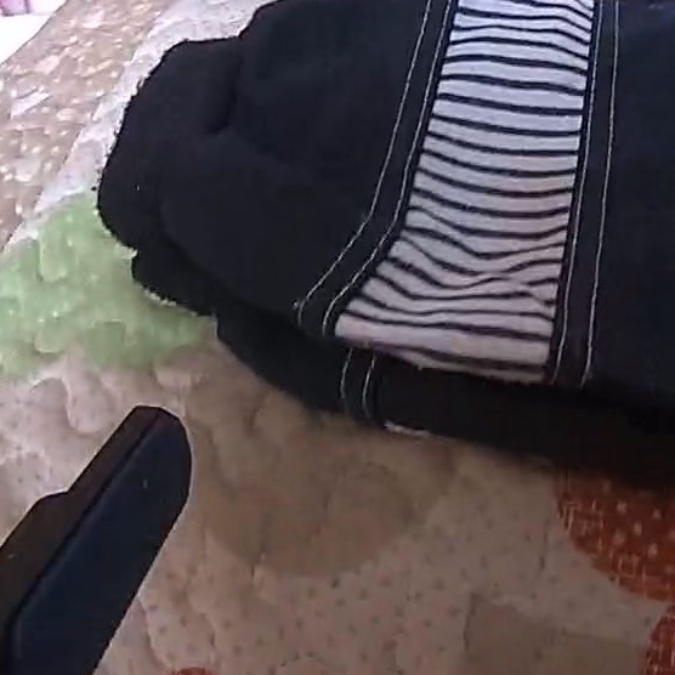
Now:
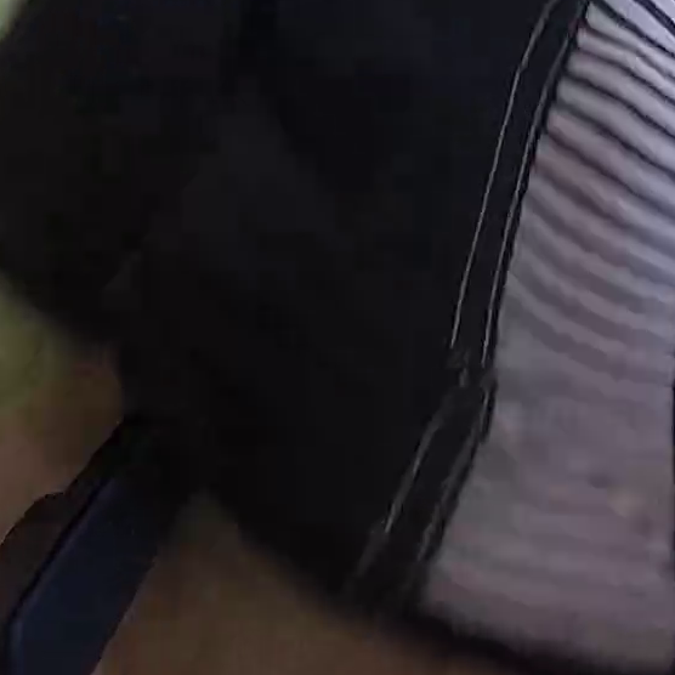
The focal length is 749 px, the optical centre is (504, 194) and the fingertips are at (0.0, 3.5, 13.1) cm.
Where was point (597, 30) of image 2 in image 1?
[464, 27]
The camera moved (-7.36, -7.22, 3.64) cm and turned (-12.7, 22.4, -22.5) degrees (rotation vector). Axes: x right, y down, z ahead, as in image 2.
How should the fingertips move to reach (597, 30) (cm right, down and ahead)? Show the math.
Same point in image 1: (464, 27)
Lens distortion: small
Without the rotation = (464, 27) rotated by (12.7, -22.4, 22.5) degrees = (258, -248)
Disparity in x = 258 - 597 = -339 px
Pixels from centre = 258 - 504 = -246 px
Depth = (focal length × move right - pixels from centre × move ahead) / disparity = (749 × (-7.36) - (-246) × 3.64) / (-339) = (-5512.64 - (-895.44)) / (-339) = -4617.2 / (-339) = 13.6 cm
Right of the camera = (x - centre x) × depth / focal length = (597 - 504) × 13.6 / 749 = 1.7 cm
Down from the camera = (y - centre y) × depth / focal length = (30 - 194) × 13.6 / 749 = -3.0 cm
From the fingertips = (right, down, depth) - fingertips = (1.7, -3.0, 13.6) - (0.0, 3.5, 13.1) = (1.7, -6.5, 0.5) cm
Between the fingers? no
